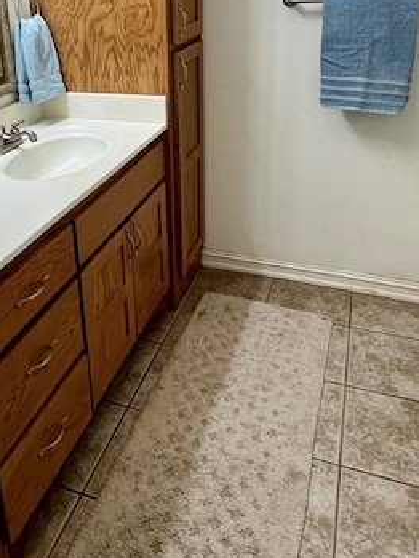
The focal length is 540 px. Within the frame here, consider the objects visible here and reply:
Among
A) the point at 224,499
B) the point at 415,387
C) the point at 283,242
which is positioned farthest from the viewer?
the point at 283,242

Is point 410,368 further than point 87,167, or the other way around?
point 410,368

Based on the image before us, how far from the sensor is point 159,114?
6.08ft

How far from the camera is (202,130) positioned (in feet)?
7.40

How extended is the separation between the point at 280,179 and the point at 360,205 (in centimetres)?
32

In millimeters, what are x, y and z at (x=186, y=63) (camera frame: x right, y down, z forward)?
(-82, -813, 1899)

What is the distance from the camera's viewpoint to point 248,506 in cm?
167

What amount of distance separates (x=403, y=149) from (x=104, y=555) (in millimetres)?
1641

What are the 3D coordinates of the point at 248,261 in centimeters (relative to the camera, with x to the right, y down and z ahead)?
(16, -12, 257)

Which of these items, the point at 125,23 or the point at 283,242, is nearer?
the point at 125,23

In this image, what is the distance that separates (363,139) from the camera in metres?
2.14

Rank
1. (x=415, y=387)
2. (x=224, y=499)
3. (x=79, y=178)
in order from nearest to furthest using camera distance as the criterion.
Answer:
(x=79, y=178) → (x=224, y=499) → (x=415, y=387)

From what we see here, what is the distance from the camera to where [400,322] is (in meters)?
2.34

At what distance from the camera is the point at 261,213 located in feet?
7.96

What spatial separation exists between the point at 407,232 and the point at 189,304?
91cm

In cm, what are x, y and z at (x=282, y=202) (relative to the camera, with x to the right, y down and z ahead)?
(30, -36, 237)

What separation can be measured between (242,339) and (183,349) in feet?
0.76

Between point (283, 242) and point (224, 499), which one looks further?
point (283, 242)

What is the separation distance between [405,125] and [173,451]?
139cm

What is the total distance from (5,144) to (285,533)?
1320 mm

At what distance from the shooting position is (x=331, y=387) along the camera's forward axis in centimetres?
204

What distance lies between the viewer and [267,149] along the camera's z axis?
7.40 ft

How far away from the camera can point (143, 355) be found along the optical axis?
212 cm
